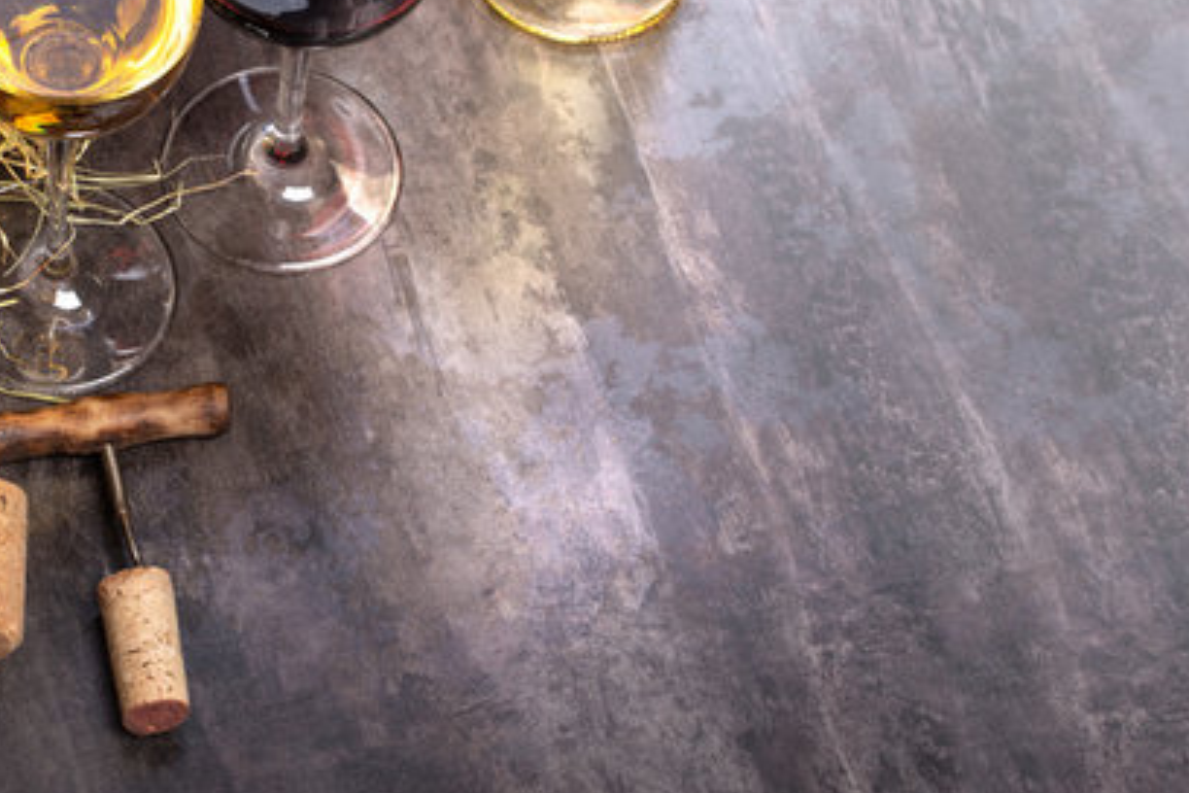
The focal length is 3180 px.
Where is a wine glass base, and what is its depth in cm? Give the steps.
Position in the image: (275, 182)
Edges: (164, 158), (400, 190)
Span in the image = √((400 - 164)² + (190 - 158)²) = 238 px
Physical span ≈ 6.9 cm
Distance = focal length · physical span / span in the image = 3180 · 6.9 / 238 = 92.2 cm
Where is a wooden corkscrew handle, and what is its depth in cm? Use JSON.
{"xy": [103, 424], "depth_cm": 84.4}
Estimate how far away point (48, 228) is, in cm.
88.7
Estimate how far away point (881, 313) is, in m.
0.93
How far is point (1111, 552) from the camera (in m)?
0.90
